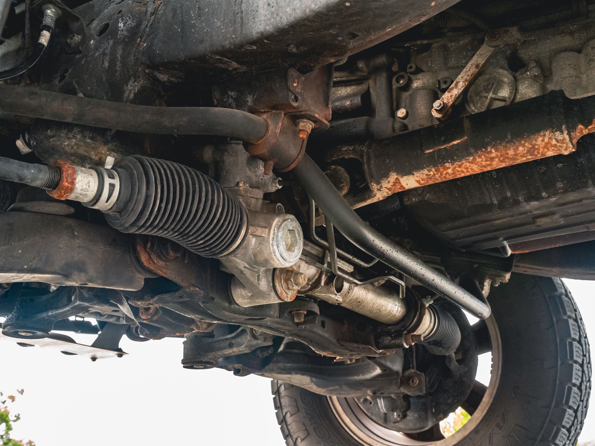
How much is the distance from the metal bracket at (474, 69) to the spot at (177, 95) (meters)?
around 0.50 meters
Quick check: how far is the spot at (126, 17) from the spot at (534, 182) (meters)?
around 0.77 meters
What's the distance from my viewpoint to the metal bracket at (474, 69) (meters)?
around 1.52 meters
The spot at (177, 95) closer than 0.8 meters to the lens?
no
